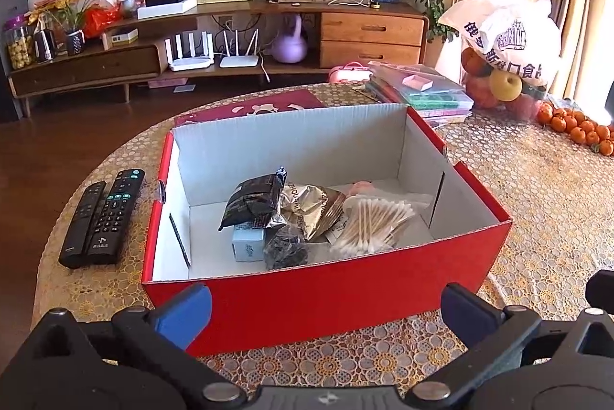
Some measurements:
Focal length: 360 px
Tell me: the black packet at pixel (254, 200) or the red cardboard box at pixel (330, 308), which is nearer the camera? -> The red cardboard box.
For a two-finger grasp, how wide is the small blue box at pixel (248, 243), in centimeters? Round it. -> ~3cm.
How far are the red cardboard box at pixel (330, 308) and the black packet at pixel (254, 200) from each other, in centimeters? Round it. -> ~13cm.
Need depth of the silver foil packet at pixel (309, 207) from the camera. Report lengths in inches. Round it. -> ~15in.
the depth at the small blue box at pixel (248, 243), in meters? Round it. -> ~0.34m.
